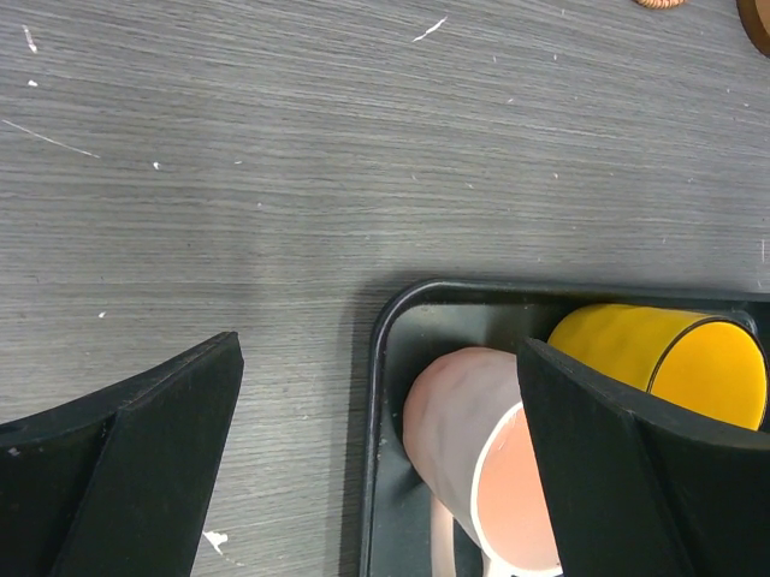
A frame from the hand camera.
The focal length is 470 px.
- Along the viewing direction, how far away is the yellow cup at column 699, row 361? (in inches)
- Approx. 10.5 inches
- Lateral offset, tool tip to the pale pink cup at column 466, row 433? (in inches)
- 1.4 inches to the right
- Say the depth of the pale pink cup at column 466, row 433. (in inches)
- Approx. 7.7 inches
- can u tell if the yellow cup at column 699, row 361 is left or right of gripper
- Right
